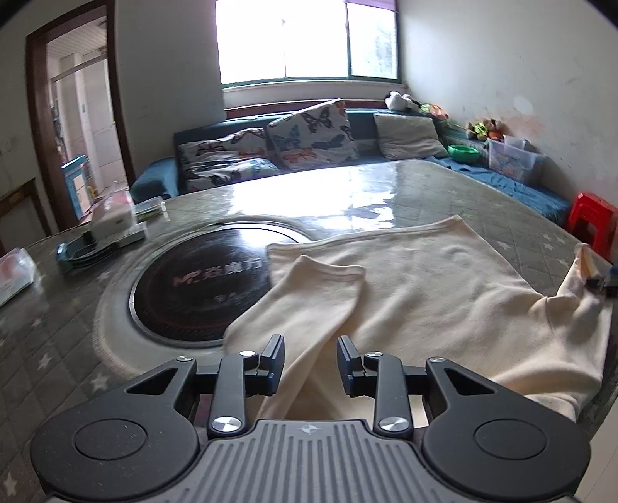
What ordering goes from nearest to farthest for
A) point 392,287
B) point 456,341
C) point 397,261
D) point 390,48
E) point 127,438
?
point 127,438
point 456,341
point 392,287
point 397,261
point 390,48

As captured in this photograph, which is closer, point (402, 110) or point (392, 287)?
point (392, 287)

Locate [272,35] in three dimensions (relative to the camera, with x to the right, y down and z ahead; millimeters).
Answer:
(-379, -2325, 2104)

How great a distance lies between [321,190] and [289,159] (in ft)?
4.936

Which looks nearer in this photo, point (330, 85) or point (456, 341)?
point (456, 341)

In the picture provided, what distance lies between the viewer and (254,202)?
1.668ft

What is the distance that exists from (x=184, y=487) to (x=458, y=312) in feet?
0.873

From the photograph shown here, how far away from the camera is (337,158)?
1958mm

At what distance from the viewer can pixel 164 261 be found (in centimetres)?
36.5

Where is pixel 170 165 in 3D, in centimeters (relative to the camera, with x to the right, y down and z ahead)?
(-86.6, -65.9, 153.6)

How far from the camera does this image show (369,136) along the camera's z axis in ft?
6.956

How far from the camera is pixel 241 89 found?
2248mm

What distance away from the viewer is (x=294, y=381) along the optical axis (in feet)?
0.572

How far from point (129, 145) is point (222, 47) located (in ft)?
4.482

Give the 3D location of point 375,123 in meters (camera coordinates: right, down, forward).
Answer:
(0.525, -1.212, 2.083)

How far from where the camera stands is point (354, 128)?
206.4cm

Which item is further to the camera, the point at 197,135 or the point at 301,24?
the point at 301,24

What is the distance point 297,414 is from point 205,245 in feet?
0.979

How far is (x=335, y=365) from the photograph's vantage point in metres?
0.200

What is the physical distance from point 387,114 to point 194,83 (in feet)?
5.009

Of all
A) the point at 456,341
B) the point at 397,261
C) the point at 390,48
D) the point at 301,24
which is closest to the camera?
the point at 456,341

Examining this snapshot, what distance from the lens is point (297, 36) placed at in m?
2.178

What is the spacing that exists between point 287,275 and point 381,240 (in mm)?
138
